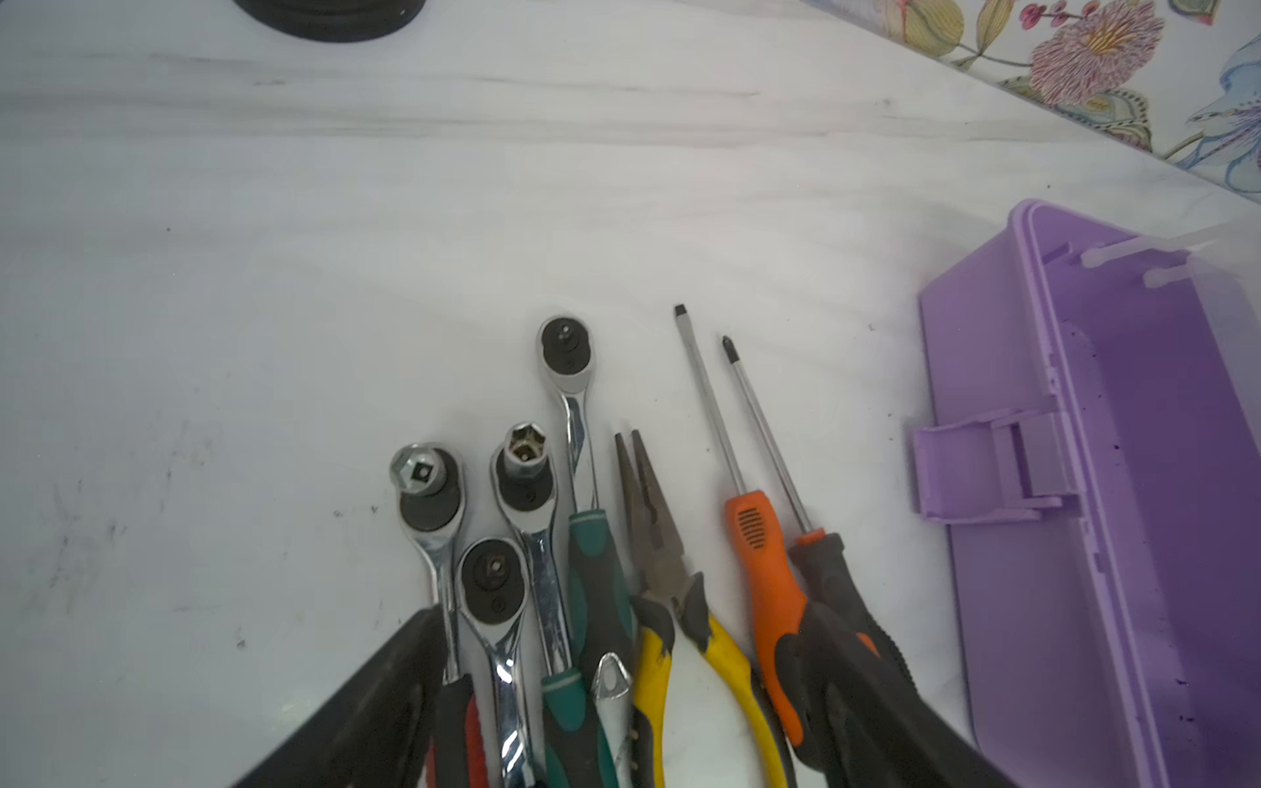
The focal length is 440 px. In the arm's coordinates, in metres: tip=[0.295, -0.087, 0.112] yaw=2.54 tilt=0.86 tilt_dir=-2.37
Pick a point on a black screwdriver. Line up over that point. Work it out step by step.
Black screwdriver: pixel (825, 572)
Going straight down, the gripper lands at: (570, 605)
Error right in the image ~ 0.112 m
Error up in the image ~ 0.010 m
Image right, in the arm's axes = (cos(yaw), sin(yaw)) = (cos(2.54), sin(2.54)) = (-0.824, 0.566)
Image up, in the arm's axes = (-sin(yaw), cos(yaw)) = (-0.566, -0.824)
Move = error right * image right + error up * image up = 0.112 * (-0.824, 0.566) + 0.010 * (-0.566, -0.824) = (-0.098, 0.055) m
Goal = tip + move = (0.295, -0.087) + (-0.098, 0.055) = (0.197, -0.032) m
Length of the move = sqrt((-0.098)**2 + 0.055**2) = 0.112 m
Lined up to begin with (within 0.02 m)? 0.112 >= 0.02, so no
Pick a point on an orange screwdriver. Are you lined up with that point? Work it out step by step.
Orange screwdriver: pixel (756, 559)
Going straight down, the gripper lands at: (570, 605)
Error right in the image ~ 0.080 m
Error up in the image ~ 0.015 m
Image right, in the arm's axes = (cos(yaw), sin(yaw)) = (cos(2.54), sin(2.54)) = (-0.824, 0.566)
Image up, in the arm's axes = (-sin(yaw), cos(yaw)) = (-0.566, -0.824)
Move = error right * image right + error up * image up = 0.080 * (-0.824, 0.566) + 0.015 * (-0.566, -0.824) = (-0.074, 0.033) m
Goal = tip + move = (0.295, -0.087) + (-0.074, 0.033) = (0.221, -0.054) m
Length of the move = sqrt((-0.074)**2 + 0.033**2) = 0.081 m
Lined up (within 0.02 m)? 0.081 >= 0.02, so no
